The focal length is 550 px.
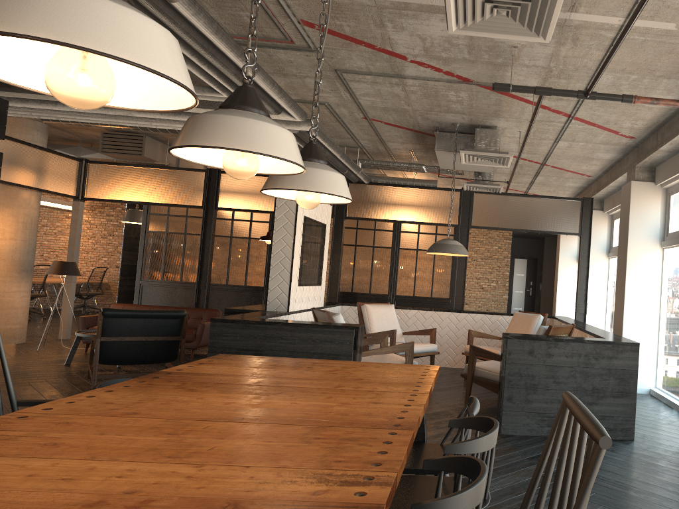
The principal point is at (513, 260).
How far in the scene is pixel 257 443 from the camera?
1448 millimetres

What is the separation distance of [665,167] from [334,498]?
6.21m

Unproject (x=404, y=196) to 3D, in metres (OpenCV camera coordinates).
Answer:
(-1.75, -1.01, 8.79)

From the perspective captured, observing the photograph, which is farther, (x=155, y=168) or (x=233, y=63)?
(x=155, y=168)

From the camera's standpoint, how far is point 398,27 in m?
4.09

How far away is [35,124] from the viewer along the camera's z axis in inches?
302

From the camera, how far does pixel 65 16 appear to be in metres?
0.82

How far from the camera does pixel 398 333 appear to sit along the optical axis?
23.5ft

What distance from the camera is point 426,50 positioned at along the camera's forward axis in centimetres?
446

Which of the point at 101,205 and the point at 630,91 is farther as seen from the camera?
the point at 101,205

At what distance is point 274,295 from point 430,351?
6.59ft

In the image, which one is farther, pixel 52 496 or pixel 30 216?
pixel 30 216

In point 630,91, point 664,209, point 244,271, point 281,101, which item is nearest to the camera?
point 281,101

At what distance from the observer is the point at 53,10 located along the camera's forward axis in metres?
0.82

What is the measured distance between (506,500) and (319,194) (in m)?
2.05

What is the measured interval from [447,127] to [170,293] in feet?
20.3

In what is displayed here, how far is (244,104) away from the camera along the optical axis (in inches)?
61.8

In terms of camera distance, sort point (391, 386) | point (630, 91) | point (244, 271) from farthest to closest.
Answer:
point (244, 271) > point (630, 91) > point (391, 386)

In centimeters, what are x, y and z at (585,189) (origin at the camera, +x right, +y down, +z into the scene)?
(130, -131, 1018)

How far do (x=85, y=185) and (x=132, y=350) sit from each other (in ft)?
15.4

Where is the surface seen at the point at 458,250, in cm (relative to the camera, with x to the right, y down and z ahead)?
(-63, -11, 625)

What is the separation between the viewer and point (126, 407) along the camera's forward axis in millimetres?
1722

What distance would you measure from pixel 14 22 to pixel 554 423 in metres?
1.13
